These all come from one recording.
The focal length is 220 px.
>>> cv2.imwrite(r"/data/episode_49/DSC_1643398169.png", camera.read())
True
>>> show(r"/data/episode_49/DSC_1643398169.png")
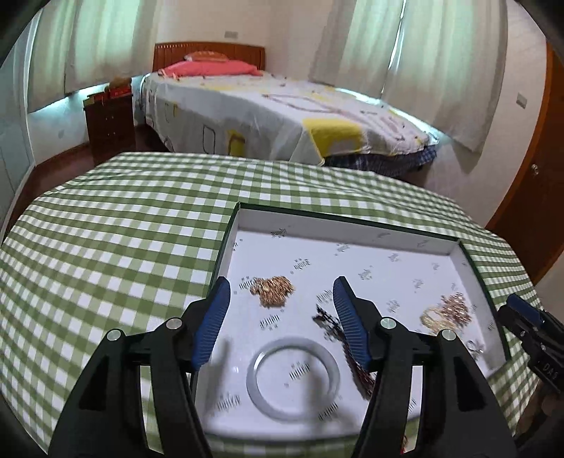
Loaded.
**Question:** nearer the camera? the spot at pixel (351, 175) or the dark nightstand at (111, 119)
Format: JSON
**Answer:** {"answer": "spot at pixel (351, 175)"}

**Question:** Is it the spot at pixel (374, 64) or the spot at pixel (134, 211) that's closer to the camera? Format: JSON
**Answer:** {"answer": "spot at pixel (134, 211)"}

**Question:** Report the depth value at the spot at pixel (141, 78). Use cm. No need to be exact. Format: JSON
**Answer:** {"answer_cm": 130}

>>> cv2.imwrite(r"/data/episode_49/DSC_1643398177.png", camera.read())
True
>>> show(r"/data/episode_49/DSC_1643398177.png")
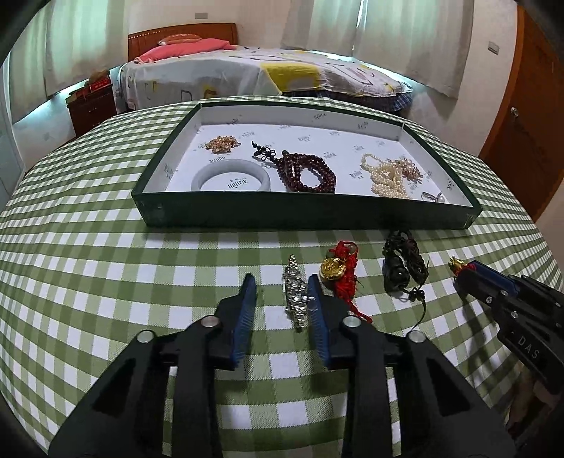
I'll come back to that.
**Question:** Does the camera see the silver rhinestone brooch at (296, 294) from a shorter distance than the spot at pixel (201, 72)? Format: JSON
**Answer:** {"answer": true}

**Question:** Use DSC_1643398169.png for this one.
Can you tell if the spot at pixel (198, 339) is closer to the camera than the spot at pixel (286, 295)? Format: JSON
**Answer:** {"answer": true}

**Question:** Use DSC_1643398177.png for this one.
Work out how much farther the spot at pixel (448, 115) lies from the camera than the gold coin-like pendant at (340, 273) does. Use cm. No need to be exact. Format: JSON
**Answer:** {"answer_cm": 96}

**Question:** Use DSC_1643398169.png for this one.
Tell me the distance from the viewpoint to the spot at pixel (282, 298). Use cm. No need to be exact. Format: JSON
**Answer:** {"answer_cm": 18}

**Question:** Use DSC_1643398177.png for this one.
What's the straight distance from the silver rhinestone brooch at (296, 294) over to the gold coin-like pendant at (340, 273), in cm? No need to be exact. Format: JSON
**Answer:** {"answer_cm": 3}

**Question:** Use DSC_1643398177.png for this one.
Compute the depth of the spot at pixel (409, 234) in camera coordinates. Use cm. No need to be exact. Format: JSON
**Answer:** {"answer_cm": 16}

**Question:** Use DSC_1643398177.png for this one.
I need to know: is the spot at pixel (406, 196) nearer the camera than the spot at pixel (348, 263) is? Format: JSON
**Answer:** {"answer": false}

